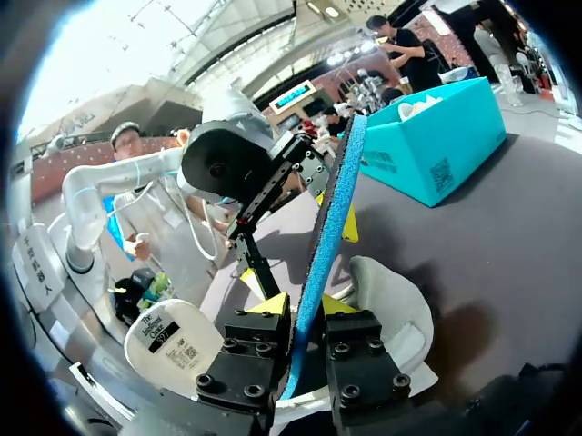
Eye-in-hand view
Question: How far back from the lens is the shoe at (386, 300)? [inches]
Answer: 3.5 inches.

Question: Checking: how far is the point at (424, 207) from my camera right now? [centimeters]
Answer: 26.8 centimeters.

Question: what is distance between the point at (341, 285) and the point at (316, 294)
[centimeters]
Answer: 19.9 centimeters.

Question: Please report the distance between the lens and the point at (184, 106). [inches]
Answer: 166.9 inches.

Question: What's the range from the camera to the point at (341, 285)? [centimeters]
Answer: 26.0 centimeters.

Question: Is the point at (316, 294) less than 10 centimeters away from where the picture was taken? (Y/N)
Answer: Y.

